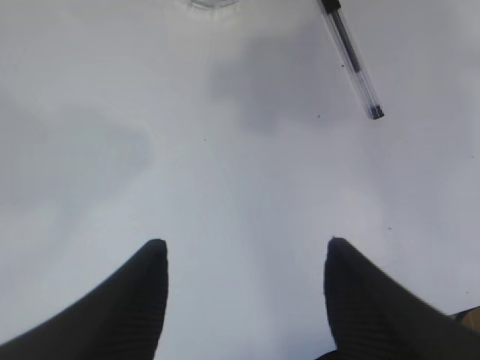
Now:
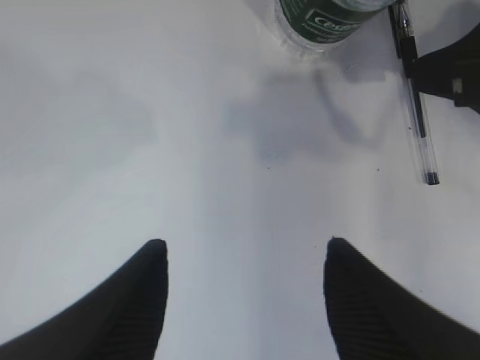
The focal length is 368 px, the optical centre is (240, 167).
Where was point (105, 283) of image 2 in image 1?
on the gripper
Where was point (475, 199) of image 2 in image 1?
[427, 123]
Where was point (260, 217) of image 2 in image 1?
[209, 190]
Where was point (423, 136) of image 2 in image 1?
[357, 70]
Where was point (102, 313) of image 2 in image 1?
on the gripper
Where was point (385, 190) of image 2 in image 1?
[330, 134]
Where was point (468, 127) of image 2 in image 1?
[403, 50]
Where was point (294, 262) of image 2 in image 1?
[254, 227]
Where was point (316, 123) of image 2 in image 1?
[245, 82]
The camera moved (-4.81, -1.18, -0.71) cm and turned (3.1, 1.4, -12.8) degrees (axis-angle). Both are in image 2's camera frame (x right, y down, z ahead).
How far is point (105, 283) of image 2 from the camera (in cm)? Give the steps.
In image 1: it moves with the camera, so can't triangulate
Depth ≈ 8.9 cm
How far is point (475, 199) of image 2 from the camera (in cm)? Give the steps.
In image 1: (427, 123)
Lens distortion: small
Corrected for the turn = (427, 123) rotated by (-3.1, -1.4, 12.8) degrees = (418, 184)
Parallax in x = 418 - 475 = -57 px
Pixels from centre = 418 - 240 = 178 px
Depth = (focal length × move right - pixels from centre × move ahead) / parallax = (368 × (-4.81) - 178 × (-0.71)) / (-57) = (-1770.08 - (-126.38)) / (-57) = -1643.7 / (-57) = 28.8 cm
